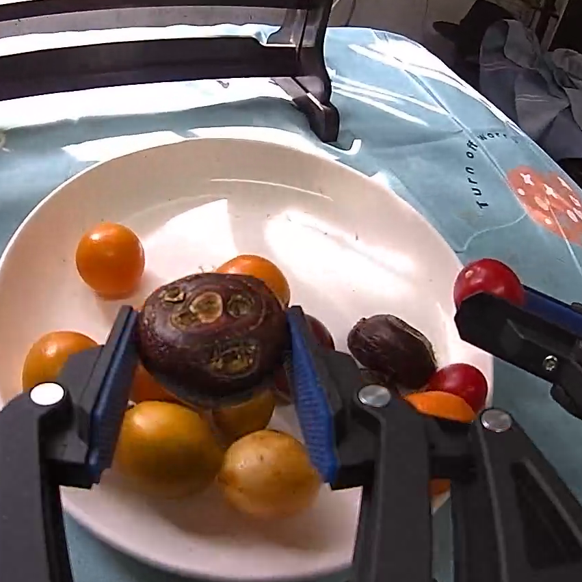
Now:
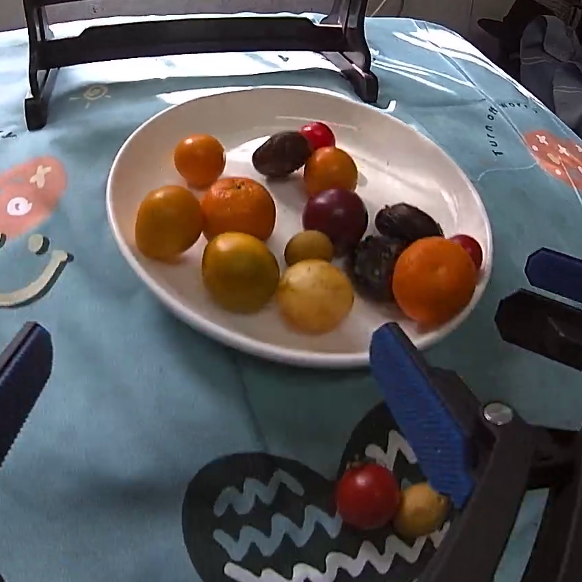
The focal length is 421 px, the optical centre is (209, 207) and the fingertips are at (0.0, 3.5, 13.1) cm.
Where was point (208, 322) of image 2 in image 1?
[128, 543]
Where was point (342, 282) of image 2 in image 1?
[305, 473]
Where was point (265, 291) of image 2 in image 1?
[203, 480]
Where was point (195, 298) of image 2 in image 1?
[112, 489]
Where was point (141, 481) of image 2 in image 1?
out of view
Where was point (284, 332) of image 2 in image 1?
[232, 519]
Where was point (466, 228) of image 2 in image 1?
[464, 352]
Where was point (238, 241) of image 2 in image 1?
[162, 417]
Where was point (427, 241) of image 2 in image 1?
[417, 395]
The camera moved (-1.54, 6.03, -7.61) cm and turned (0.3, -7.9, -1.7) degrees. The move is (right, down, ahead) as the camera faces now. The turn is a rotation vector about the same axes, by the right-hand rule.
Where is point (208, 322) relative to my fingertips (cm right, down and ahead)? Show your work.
Same point in image 1: (128, 543)
Lens distortion: too large to triangulate
Depth ≈ 18.4 cm
Right of the camera = (x − centre x) × depth ÷ focal length = (208 − 209) × 18.4 ÷ 421 = 0.0 cm
Down from the camera = (y − centre y) × depth ÷ focal length = (322 − 207) × 18.4 ÷ 421 = 5.0 cm
From the fingertips = (right, down, depth) − fingertips = (0.0, 5.0, 18.4) − (0.0, 3.5, 13.1) = (0.0, 1.5, 5.3) cm
If I closed now, would that point be between the fingertips? no
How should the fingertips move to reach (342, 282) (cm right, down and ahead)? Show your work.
Same point in image 1: (305, 473)
Lens distortion: too large to triangulate
Depth ≈ 19.8 cm
Right of the camera ≈ 6.6 cm
Down from the camera ≈ 3.7 cm
From the fingertips = (right, down, depth) − fingertips = (6.6, 3.7, 19.8) − (0.0, 3.5, 13.1) = (6.6, 0.2, 6.7) cm
If I closed now, would that point be between the fingertips? no
